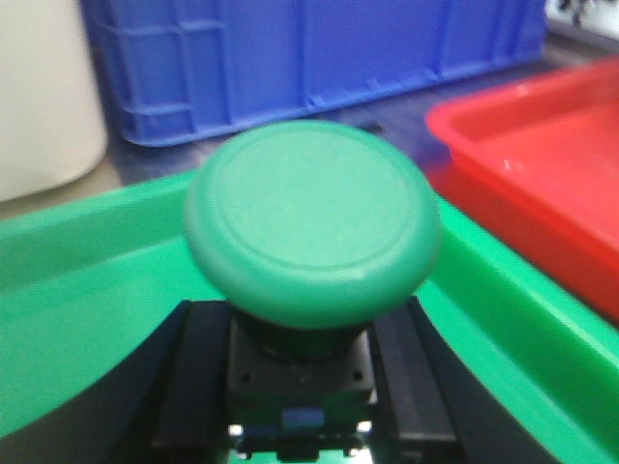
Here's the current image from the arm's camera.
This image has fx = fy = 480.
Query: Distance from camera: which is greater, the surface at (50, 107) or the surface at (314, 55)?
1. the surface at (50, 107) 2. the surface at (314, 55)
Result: 2
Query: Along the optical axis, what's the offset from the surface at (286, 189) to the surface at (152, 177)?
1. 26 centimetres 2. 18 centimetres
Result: 1
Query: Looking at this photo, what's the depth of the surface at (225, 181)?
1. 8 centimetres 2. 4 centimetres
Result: 1
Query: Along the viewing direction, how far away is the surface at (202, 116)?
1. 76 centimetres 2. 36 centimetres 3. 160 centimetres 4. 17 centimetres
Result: 2
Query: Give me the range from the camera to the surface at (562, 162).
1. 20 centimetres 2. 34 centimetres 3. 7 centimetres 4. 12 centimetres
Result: 2
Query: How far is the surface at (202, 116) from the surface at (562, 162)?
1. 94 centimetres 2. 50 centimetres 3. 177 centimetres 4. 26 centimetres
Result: 4
